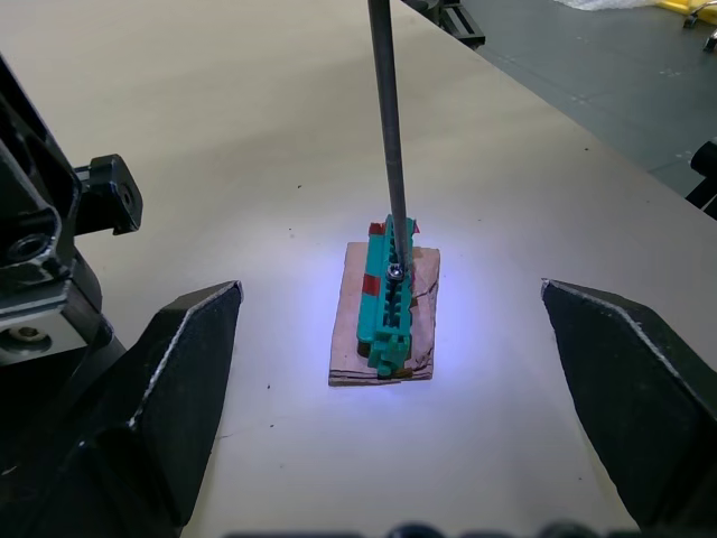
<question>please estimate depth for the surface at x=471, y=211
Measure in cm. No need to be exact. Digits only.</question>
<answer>16</answer>
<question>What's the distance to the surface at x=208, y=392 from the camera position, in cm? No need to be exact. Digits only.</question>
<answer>8</answer>
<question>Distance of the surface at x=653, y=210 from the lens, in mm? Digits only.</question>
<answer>153</answer>
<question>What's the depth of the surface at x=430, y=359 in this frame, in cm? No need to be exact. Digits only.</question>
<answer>12</answer>
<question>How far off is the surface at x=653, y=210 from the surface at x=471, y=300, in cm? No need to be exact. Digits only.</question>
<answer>8</answer>
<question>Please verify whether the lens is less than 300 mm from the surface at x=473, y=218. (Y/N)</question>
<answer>Y.</answer>
